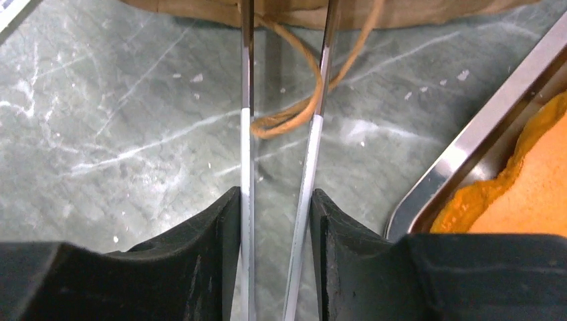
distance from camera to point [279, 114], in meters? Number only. 0.159
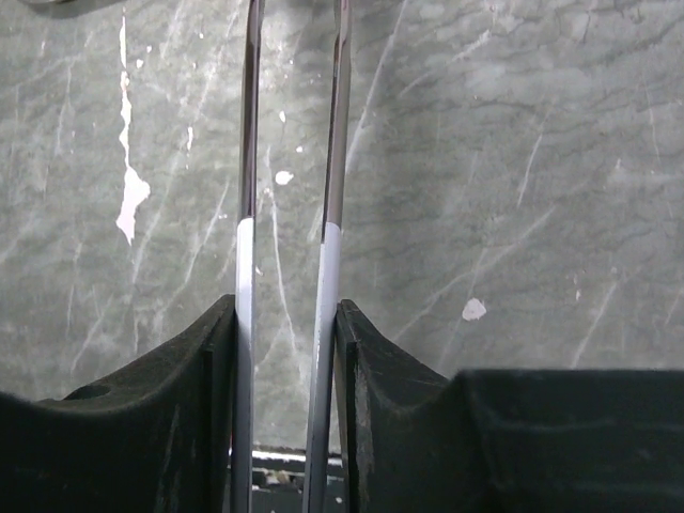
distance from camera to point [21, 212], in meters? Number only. 0.243
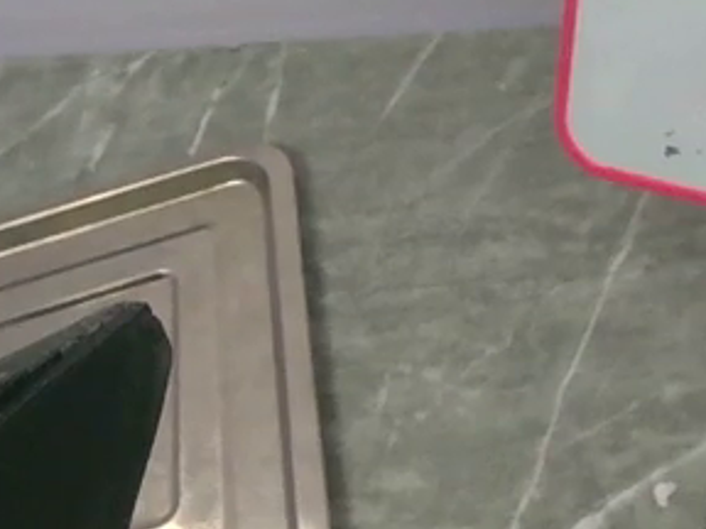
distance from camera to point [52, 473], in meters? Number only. 0.124
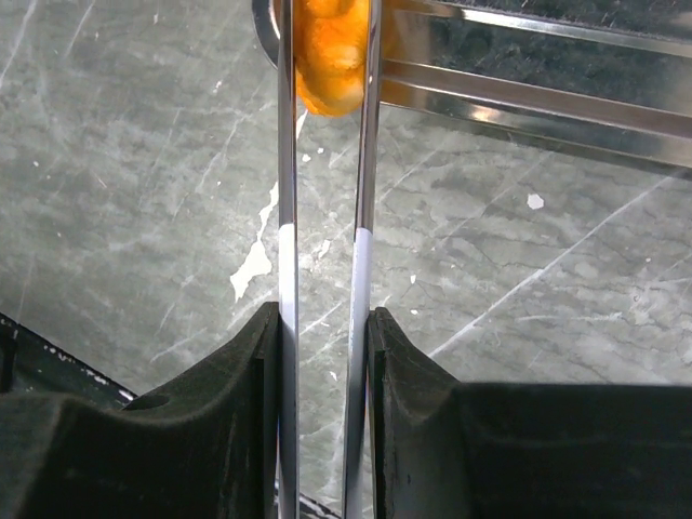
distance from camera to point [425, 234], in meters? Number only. 0.230
